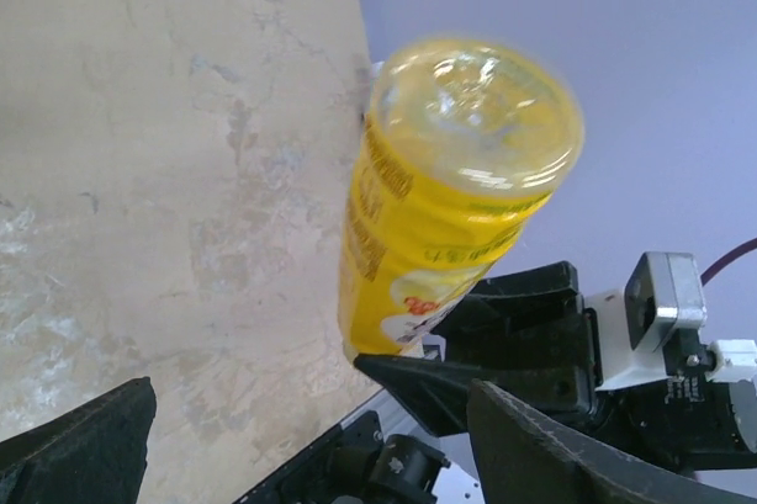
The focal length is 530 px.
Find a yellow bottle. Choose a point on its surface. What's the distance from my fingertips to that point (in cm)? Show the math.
Where the fingertips would meet: at (310, 387), depth ~ 14.8 cm
Yellow bottle: at (449, 210), depth ~ 15.9 cm
Ahead = object depth - fingertip depth = 15.9 - 14.8 = 1.1 cm
Right of the fingertips ~ 4.1 cm
Down from the fingertips ~ -5.1 cm
Distance = sqrt(ahead**2 + right**2 + down**2) = sqrt(1.1**2 + 4.1**2 + (-5.1)**2) = 6.6 cm
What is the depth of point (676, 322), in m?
0.249
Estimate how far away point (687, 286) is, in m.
0.253
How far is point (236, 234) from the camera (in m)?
0.578
